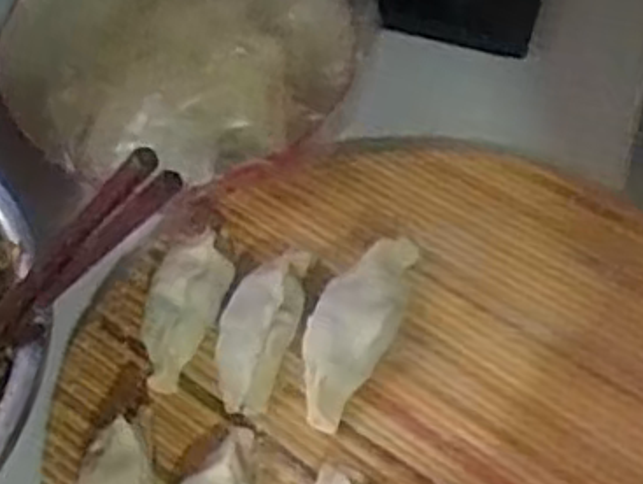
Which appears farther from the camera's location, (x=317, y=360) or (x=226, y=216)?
(x=226, y=216)

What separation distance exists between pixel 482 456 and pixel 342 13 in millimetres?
246

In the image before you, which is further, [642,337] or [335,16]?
[335,16]

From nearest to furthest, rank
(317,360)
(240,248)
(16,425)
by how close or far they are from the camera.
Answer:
(16,425)
(317,360)
(240,248)

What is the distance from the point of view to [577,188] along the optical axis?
0.566 metres

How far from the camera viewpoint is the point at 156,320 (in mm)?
503

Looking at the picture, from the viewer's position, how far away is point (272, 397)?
50.0 cm

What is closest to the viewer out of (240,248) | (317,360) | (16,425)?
(16,425)

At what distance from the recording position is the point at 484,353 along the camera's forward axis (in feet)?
1.686

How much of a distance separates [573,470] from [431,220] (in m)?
0.143

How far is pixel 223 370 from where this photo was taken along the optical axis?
19.59 inches

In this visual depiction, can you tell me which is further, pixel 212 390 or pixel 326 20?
pixel 326 20

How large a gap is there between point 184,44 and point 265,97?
2.54 inches

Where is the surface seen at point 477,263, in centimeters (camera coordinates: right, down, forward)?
(7.8, 1.1, 54.1)

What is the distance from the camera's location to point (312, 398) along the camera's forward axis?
1.596 ft

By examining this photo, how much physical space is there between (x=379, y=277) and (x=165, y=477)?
0.136m

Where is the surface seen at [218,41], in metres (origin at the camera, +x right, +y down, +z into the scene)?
(-0.057, -0.111, 0.590)

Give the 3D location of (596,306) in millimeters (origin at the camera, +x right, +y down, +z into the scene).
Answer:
(132, 31, 526)

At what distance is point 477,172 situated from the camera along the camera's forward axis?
57.3 centimetres

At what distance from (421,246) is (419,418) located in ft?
0.299

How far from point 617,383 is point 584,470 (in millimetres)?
47

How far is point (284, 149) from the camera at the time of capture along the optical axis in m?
0.539

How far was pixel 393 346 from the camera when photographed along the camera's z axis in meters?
0.514
